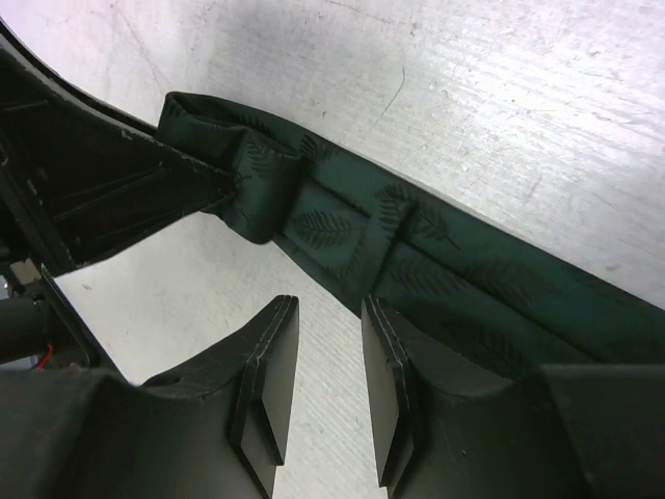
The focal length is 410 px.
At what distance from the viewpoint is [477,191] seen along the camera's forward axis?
0.156 metres

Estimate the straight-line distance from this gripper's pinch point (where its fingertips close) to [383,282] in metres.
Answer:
0.033

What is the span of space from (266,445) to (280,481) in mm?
178

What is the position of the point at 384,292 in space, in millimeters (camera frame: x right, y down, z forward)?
(23, 18, 170)

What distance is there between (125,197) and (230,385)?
5.18 inches

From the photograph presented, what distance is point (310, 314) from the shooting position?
21.3 cm

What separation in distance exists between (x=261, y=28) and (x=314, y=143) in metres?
0.074

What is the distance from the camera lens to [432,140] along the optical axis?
0.164 metres

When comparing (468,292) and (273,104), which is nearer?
(468,292)

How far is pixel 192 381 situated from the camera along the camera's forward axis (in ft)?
0.232

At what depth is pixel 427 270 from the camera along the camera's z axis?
0.524ft

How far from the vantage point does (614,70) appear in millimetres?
126

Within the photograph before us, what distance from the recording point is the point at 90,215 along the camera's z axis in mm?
164

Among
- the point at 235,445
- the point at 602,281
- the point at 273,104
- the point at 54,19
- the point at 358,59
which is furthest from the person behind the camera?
the point at 54,19

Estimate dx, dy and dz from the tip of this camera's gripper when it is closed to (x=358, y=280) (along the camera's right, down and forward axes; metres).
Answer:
(0.015, -0.005, 0.027)

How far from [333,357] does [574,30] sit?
16.6 centimetres

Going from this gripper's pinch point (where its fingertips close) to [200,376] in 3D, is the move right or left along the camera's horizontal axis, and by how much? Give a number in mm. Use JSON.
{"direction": "left", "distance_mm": 21}

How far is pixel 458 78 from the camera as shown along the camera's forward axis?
15.5cm

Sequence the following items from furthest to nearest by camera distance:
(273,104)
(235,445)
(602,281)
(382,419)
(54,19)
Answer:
(54,19), (273,104), (602,281), (382,419), (235,445)

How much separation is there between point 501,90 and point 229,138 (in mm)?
116

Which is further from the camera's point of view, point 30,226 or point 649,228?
point 30,226

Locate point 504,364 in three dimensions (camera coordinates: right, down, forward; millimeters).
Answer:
(62, 41, 145)

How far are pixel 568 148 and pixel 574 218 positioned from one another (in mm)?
24

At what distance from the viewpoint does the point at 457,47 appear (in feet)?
0.505

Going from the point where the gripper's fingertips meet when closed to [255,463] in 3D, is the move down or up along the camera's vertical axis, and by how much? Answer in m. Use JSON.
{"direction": "down", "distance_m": 0.023}

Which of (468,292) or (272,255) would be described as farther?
(272,255)

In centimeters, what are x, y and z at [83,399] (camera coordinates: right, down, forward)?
(-1.9, 1.2, 3.2)
